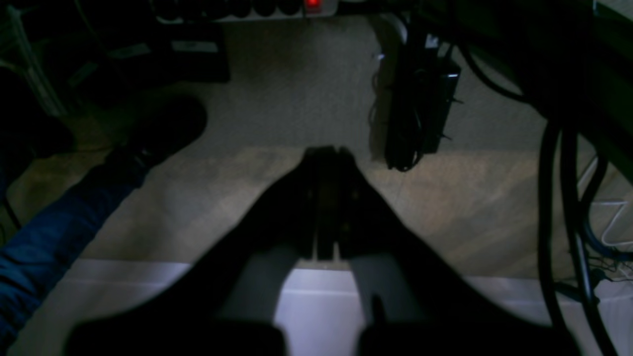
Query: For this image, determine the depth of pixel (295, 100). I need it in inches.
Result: 29.1 in
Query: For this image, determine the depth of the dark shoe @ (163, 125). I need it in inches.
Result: 29.2 in
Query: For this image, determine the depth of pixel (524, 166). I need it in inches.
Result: 33.8 in
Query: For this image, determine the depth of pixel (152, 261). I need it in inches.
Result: 51.1 in
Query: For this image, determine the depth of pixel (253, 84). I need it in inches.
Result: 28.2 in
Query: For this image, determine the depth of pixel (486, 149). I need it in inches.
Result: 32.2 in
